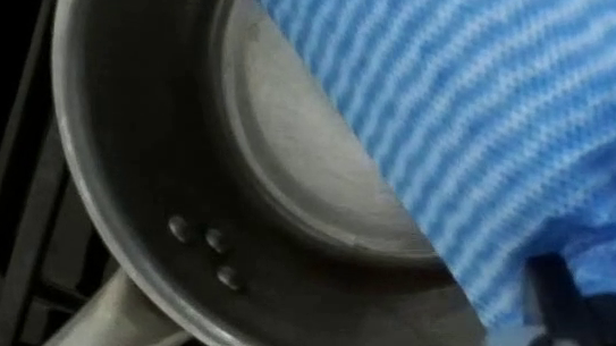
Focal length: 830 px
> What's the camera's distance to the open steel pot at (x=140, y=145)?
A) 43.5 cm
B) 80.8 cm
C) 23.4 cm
C) 23.4 cm
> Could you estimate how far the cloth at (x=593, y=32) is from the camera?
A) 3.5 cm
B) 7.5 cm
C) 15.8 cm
C) 15.8 cm
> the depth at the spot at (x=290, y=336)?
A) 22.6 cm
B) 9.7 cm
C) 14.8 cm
A) 22.6 cm
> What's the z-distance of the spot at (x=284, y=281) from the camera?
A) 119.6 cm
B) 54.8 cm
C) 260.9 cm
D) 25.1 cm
D) 25.1 cm
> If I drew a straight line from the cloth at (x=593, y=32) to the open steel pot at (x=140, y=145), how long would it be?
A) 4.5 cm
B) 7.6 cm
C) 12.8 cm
C) 12.8 cm
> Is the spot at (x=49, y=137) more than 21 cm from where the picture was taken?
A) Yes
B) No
A) Yes
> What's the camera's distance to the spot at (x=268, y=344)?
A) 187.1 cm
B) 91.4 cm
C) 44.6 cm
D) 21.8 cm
D) 21.8 cm
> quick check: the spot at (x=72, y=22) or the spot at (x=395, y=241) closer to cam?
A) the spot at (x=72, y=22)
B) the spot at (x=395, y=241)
A) the spot at (x=72, y=22)
